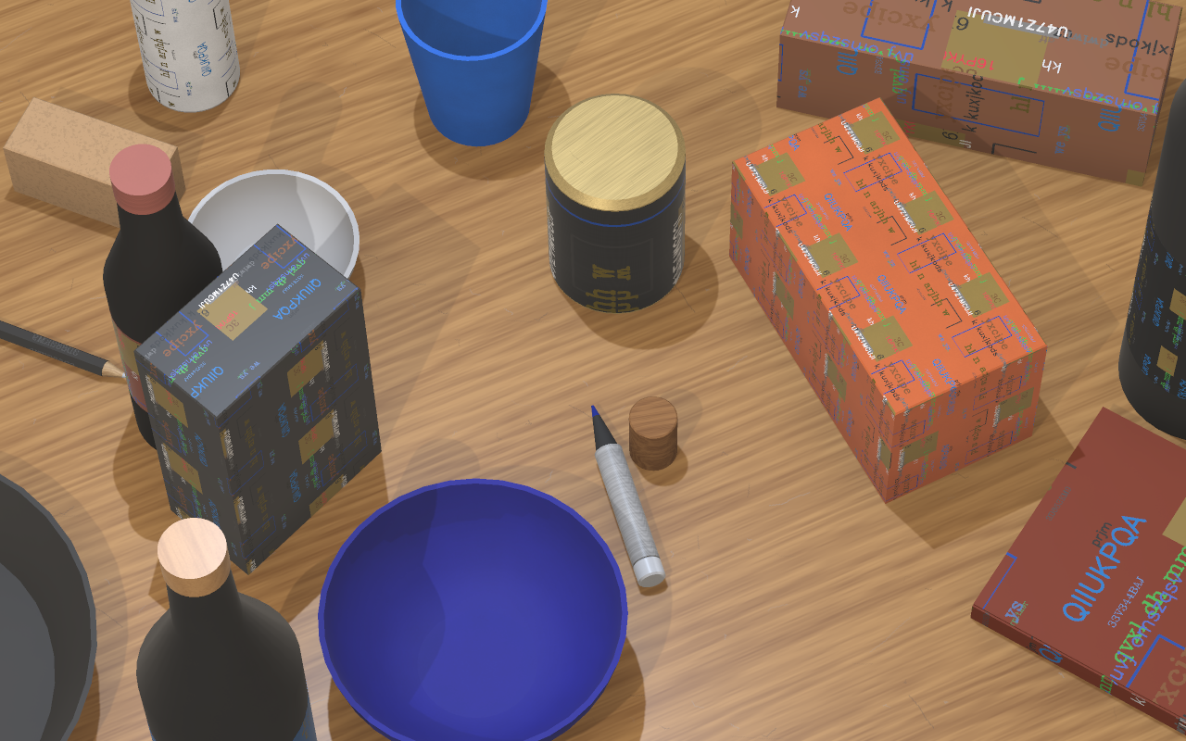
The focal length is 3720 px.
* **straight-line distance the cup @ x=476, y=83 to pixel x=1142, y=310:** 0.38 m
* **viewer distance to the cylinder @ x=653, y=433:** 1.94 m
* **the box @ x=73, y=159 distance to camera:** 2.02 m
* **viewer distance to the cup @ x=476, y=83:** 2.01 m
* **real distance pixel x=648, y=680 to the cylinder @ x=653, y=433:** 0.13 m
